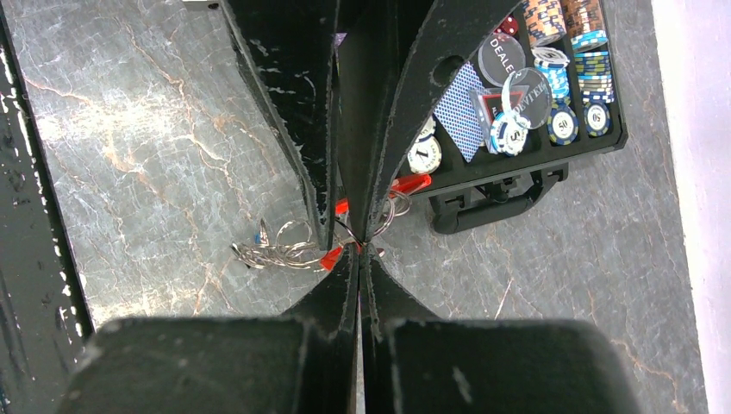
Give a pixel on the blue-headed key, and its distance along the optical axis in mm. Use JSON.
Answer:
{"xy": [262, 233], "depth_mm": 346}

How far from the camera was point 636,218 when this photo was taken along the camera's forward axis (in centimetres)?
48.8

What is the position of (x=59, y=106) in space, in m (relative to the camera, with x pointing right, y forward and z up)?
(-0.245, 0.297, 0.082)

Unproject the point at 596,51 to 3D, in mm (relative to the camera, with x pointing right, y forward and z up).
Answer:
(245, 389, 165)

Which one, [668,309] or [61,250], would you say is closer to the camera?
[61,250]

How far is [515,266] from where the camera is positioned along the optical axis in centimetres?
43.1

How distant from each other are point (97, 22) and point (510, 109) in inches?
14.36

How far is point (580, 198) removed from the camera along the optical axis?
0.459m

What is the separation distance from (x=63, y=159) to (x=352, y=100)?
300mm

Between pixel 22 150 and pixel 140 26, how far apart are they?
0.136 m

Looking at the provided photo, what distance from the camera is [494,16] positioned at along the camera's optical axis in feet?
0.252

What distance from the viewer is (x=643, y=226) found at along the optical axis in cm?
49.2

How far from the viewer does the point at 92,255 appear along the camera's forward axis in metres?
0.306

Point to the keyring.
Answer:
(289,246)

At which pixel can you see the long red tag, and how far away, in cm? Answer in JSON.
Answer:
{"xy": [412, 183], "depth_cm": 32.1}

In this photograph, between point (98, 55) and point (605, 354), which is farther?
point (98, 55)

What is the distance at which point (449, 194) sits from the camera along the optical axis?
1.118ft

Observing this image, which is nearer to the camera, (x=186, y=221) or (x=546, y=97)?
(x=186, y=221)

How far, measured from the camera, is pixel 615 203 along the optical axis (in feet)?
1.562

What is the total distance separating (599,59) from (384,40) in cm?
39.0
